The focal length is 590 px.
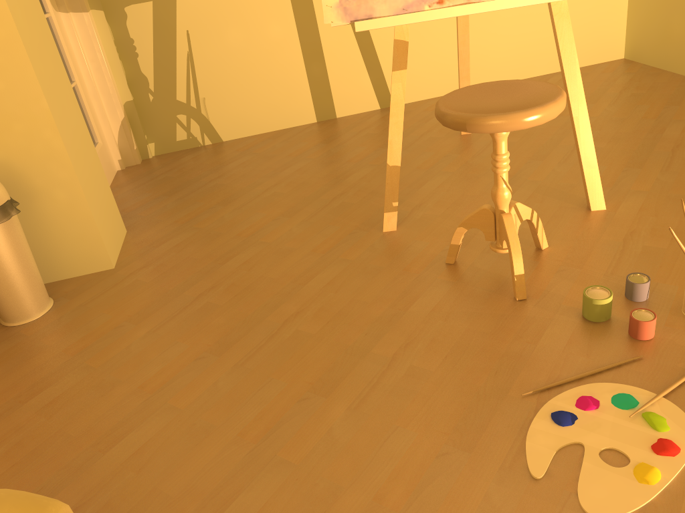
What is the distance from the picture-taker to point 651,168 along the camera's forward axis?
2331 millimetres

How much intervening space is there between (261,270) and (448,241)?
2.20 ft

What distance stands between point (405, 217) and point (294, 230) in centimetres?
44

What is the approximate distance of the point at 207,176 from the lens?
308 centimetres

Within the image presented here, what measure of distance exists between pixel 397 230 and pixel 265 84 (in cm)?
167

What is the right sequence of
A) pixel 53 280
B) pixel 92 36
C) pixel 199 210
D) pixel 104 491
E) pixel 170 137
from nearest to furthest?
pixel 104 491 < pixel 53 280 < pixel 199 210 < pixel 92 36 < pixel 170 137

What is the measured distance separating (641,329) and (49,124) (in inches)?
76.3

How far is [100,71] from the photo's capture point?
3174 mm

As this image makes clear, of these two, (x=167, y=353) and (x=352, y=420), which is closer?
(x=352, y=420)

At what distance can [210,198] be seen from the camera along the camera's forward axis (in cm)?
280

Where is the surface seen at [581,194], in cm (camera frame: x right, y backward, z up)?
(90, -224, 24)

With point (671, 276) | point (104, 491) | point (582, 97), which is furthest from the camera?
point (582, 97)

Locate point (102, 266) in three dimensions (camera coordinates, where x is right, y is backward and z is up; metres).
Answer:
(-0.93, -2.30, -0.04)

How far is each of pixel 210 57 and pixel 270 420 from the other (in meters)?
2.49

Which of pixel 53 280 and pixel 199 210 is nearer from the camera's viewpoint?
pixel 53 280

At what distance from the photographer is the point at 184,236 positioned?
8.12 feet

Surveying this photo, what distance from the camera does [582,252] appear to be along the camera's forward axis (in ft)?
6.20

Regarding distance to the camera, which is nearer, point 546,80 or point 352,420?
point 352,420

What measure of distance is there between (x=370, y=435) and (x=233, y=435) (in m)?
0.34

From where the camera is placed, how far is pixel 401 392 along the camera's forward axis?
1469 mm

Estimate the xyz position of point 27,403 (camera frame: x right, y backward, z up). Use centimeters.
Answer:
(-88, -167, -41)

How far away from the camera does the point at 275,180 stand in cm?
287

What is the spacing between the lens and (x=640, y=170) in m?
2.33
